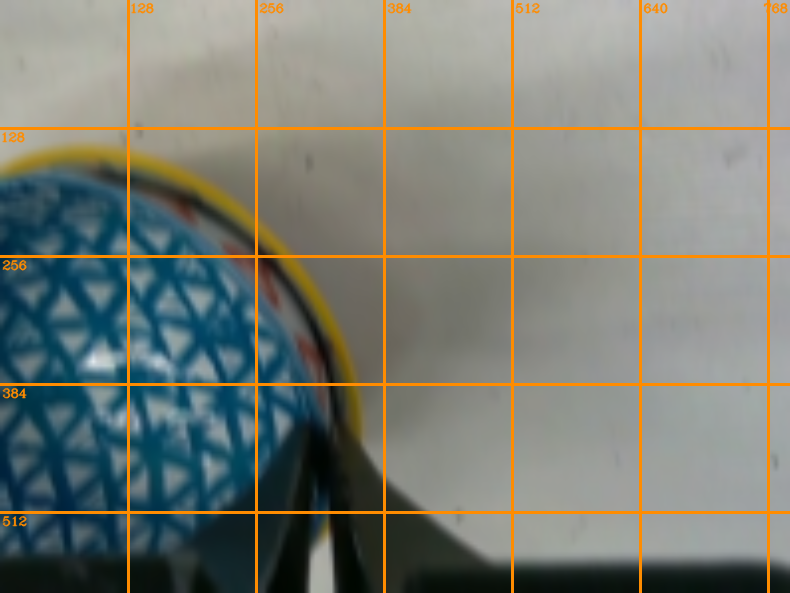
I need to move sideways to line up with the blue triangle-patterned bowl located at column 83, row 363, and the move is 7.1 centimetres to the left.
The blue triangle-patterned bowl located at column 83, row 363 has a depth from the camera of 20.6 centimetres.
